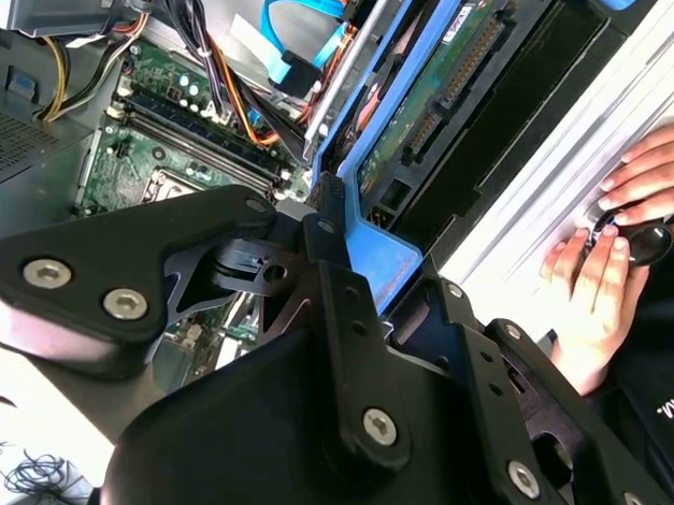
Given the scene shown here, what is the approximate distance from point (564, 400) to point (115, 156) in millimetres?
393

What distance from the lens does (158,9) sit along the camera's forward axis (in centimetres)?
32.2

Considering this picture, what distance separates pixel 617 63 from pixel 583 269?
18.6cm

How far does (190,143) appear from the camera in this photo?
1.185 feet

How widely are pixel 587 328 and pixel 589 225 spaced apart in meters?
0.105

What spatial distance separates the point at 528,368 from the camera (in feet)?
0.347

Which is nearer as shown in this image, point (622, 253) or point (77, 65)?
point (77, 65)

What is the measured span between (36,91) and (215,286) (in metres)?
0.367

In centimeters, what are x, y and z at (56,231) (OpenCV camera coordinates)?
(-4.8, -0.4, 7.1)

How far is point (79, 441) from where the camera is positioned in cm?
6.0

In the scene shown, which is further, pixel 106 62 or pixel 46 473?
pixel 46 473

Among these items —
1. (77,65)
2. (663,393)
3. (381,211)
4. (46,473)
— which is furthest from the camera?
(46,473)

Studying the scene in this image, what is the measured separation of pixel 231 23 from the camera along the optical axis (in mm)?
340

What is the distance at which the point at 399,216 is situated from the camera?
15.5 centimetres

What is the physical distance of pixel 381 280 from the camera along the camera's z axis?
0.138m

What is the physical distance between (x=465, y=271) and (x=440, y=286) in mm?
356

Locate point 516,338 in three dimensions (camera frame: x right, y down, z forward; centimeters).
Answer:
(4.9, 2.4, 11.6)

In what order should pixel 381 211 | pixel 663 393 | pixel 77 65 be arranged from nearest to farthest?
pixel 381 211 → pixel 77 65 → pixel 663 393

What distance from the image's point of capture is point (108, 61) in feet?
1.096

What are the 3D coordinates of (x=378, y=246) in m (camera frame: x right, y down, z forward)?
(0.013, -0.002, 0.134)

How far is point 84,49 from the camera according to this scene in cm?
33.9

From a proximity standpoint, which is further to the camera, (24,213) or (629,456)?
(24,213)

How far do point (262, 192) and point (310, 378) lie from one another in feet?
1.063
